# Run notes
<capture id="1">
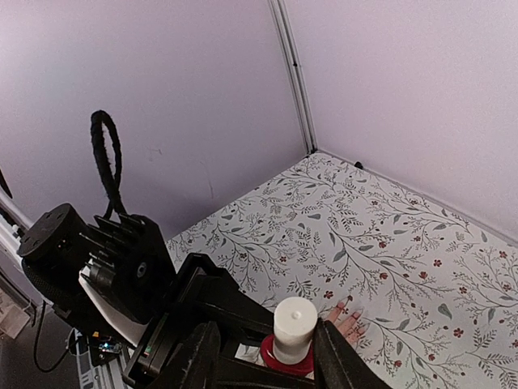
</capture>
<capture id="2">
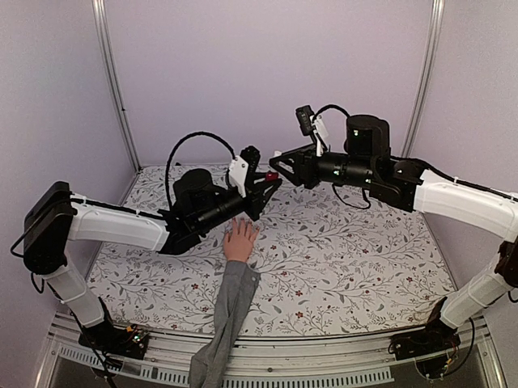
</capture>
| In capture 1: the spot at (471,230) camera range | 44 cm. |
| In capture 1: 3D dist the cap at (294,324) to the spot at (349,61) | 65 cm. |
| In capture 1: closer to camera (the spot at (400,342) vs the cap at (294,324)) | The cap at (294,324). |
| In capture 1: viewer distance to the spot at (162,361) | 12 cm. |
